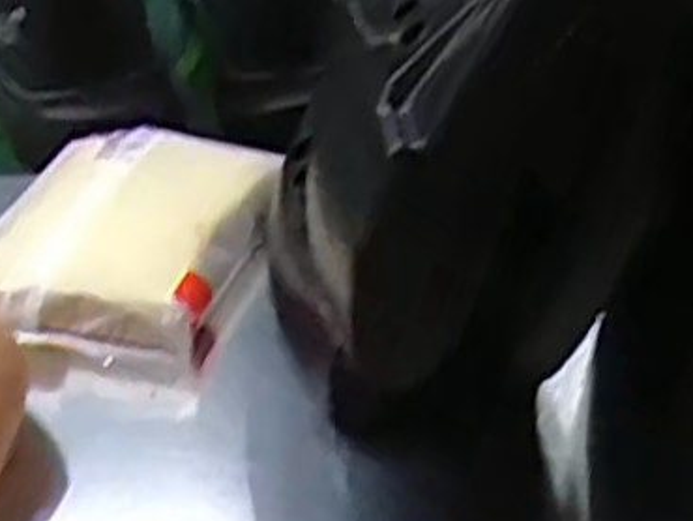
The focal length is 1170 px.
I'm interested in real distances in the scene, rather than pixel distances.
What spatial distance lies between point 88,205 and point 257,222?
63 mm

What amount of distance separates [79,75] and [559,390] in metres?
0.282

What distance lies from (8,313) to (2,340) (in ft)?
0.181

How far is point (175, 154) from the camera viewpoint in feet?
1.470

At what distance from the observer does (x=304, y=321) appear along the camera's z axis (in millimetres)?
384

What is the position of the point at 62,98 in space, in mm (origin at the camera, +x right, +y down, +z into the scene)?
(-130, -75, 549)

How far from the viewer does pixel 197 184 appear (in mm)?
439

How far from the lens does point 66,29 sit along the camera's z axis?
21.00 inches

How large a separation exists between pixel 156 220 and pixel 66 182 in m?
0.050

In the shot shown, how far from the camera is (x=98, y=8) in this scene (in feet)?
1.785

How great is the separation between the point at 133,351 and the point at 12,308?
0.162ft

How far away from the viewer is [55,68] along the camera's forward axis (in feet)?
1.778

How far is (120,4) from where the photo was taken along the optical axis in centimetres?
56.3

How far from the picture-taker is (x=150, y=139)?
462mm

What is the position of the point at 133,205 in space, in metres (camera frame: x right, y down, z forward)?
(-0.077, -0.020, 0.434)

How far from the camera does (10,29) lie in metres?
0.552

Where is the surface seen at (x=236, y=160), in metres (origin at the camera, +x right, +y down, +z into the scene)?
(-0.042, -0.038, 0.453)
